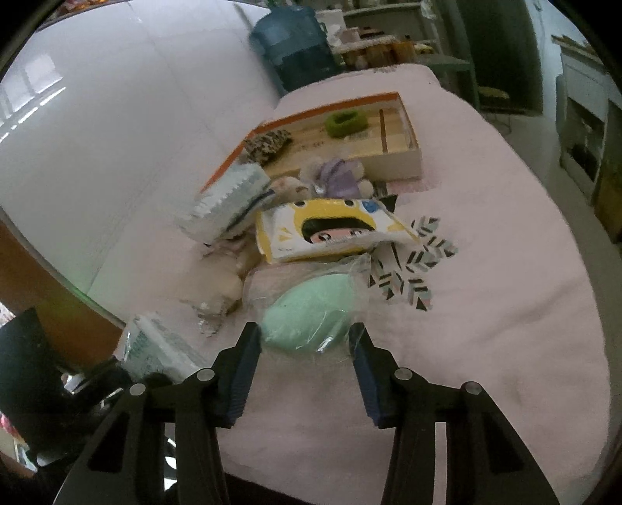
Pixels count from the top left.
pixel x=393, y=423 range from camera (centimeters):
6.1
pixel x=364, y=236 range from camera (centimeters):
15.8
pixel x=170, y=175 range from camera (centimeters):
37.4
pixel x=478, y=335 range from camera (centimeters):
11.1
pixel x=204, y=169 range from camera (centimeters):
45.5
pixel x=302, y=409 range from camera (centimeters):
12.6
